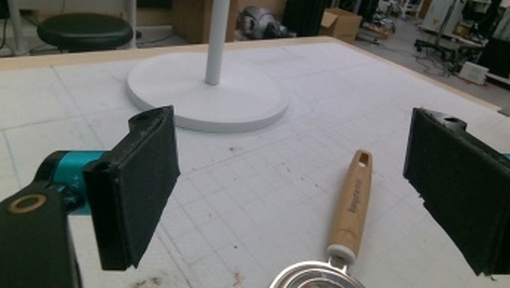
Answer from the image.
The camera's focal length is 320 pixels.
Edge to edge, how wide is the handle at pixel <351, 210>?
Options: 23 millimeters | 12 millimeters
23 millimeters
